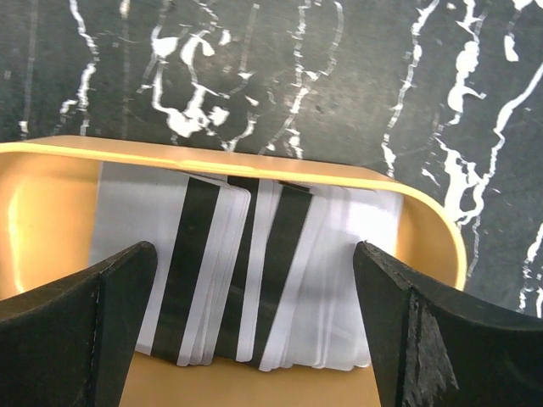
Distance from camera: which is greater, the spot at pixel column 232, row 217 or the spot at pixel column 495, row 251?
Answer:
the spot at pixel column 495, row 251
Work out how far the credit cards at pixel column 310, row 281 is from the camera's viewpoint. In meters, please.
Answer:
roughly 0.162 m
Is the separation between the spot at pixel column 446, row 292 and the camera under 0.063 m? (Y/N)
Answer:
N
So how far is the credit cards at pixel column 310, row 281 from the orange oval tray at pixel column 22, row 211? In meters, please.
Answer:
roughly 0.128 m
